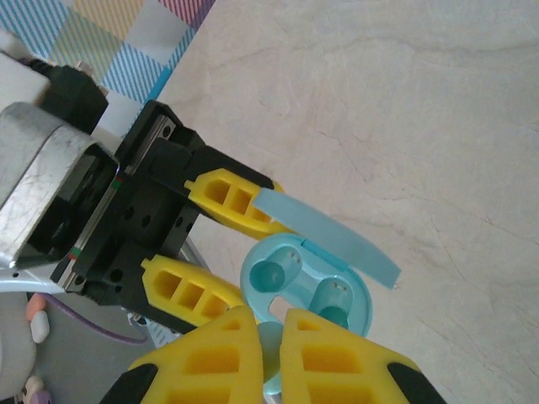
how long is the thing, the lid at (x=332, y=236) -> 55 mm
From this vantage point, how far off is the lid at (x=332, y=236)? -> 103 mm
